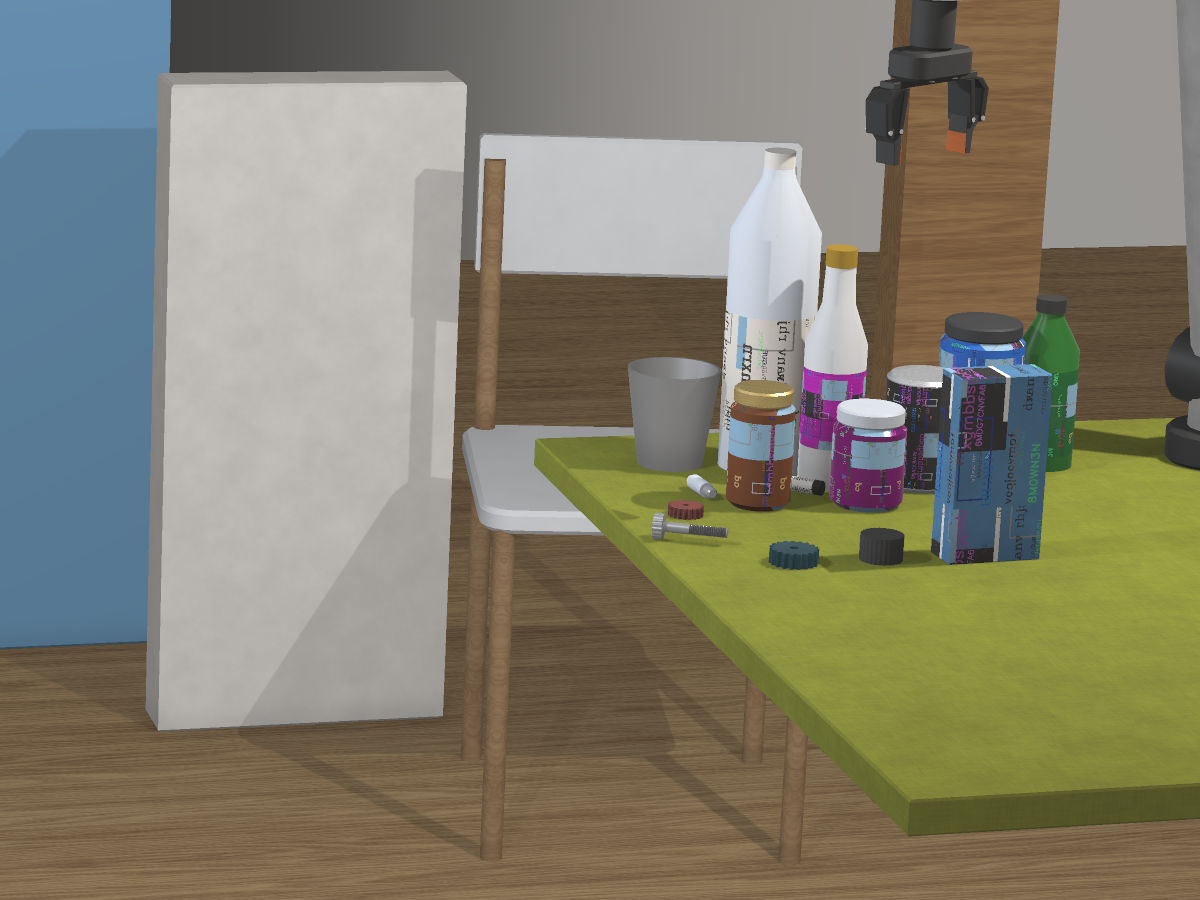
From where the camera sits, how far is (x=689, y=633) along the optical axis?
6564 mm

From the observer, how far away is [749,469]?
4.153 metres

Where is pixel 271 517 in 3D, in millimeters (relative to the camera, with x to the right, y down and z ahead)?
(-441, 91, 5987)

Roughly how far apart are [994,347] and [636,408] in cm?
34.9

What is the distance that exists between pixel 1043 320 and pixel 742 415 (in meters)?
0.364

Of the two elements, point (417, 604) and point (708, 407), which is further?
point (417, 604)

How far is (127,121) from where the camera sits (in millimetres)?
6189

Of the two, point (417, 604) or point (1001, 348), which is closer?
point (1001, 348)

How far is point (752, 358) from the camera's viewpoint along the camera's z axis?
4259 millimetres

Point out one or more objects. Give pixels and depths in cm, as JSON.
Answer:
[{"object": "gear", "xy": [686, 510], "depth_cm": 412.8}, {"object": "jar", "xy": [868, 455], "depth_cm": 416.1}]

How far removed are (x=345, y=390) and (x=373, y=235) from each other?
8.44 inches

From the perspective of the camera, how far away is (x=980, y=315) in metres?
4.336

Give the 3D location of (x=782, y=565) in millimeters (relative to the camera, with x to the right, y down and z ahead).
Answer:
(163, 103, 3990)

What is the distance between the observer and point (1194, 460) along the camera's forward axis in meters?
4.379

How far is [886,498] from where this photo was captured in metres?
4.177

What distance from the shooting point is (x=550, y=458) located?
14.230 ft

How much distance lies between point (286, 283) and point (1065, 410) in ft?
5.902

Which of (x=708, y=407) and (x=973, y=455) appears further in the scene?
(x=708, y=407)
